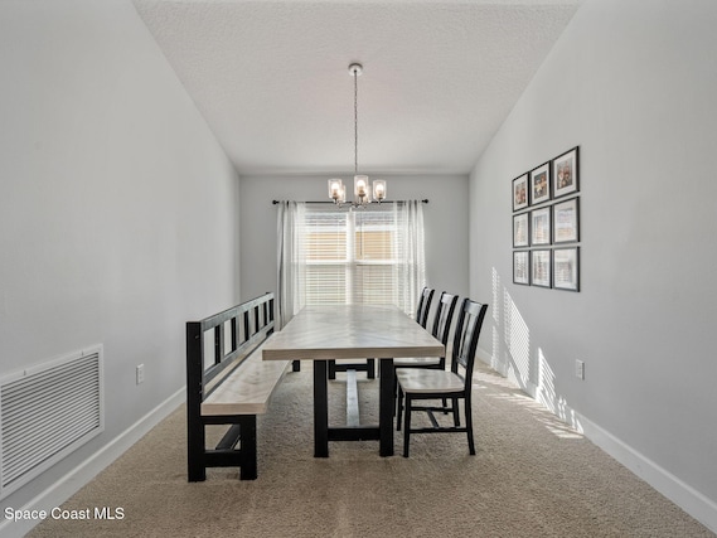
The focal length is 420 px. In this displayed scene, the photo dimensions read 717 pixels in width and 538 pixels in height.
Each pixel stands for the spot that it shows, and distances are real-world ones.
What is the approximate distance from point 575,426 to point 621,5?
8.15ft

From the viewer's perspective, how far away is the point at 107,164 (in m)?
2.31

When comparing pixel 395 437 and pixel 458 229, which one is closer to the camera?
pixel 395 437

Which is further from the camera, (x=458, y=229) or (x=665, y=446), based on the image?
(x=458, y=229)

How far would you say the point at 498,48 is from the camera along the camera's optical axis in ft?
10.2

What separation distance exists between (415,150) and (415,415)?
2991 mm

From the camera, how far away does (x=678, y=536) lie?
65.4 inches

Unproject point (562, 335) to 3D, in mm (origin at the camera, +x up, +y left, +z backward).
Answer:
(-465, -1421, -2958)

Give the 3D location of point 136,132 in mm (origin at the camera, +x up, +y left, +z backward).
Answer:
(856, 1395, -2660)

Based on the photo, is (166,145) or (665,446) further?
(166,145)

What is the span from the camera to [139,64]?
2.69m

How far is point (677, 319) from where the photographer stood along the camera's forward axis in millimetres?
1913

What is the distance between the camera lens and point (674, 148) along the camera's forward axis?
1912mm

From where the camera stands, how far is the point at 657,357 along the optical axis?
2.05 m

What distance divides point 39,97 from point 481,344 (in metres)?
4.51

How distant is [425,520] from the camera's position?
5.73 feet

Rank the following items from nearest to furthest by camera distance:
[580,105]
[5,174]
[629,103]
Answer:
1. [5,174]
2. [629,103]
3. [580,105]

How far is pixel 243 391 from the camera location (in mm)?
2183

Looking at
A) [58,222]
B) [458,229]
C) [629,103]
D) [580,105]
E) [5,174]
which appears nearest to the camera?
[5,174]

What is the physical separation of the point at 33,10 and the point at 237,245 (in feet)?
12.4

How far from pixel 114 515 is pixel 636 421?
8.26 feet

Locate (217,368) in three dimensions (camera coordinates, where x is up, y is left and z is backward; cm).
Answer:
(-52, 74, -222)

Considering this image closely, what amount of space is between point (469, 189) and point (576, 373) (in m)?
3.25
